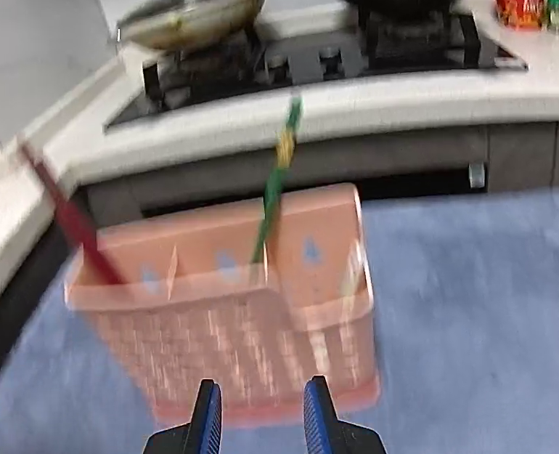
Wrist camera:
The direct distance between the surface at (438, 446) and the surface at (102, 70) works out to 1147mm.
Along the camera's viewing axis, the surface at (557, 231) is 413mm out.
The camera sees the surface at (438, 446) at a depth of 273mm.
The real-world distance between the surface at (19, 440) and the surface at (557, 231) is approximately 584mm.
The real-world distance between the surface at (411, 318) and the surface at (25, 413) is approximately 382mm.
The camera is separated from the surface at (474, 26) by 732mm.
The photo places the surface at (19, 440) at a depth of 342mm.
